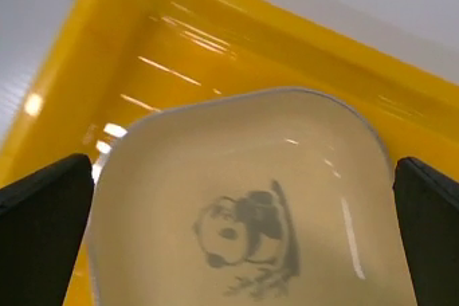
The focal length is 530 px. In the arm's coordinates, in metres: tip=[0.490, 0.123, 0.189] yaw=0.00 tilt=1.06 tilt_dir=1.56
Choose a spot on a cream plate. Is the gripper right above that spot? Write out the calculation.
Cream plate: at (257, 305)
Going straight down, the gripper lands at: (245, 183)
Error right in the picture ≈ 0.006 m
Error up in the picture ≈ -0.061 m
Picture right, in the arm's axes = (cos(yaw), sin(yaw)) = (cos(0.00), sin(0.00)) = (1.000, 0.000)
Picture up, in the arm's axes = (-sin(yaw), cos(yaw)) = (0.000, 1.000)
Move = error right × picture right + error up × picture up = 0.006 × (1.000, 0.000) + (-0.061) × (0.000, 1.000) = (0.006, -0.061) m
New position = tip + move = (0.490, 0.123) + (0.006, -0.061) = (0.496, 0.062) m
Distance to move = √(0.006² + (-0.061)²) = 0.061 m
Lined up (within 0.02 m)? 0.061 ≥ 0.02, so no
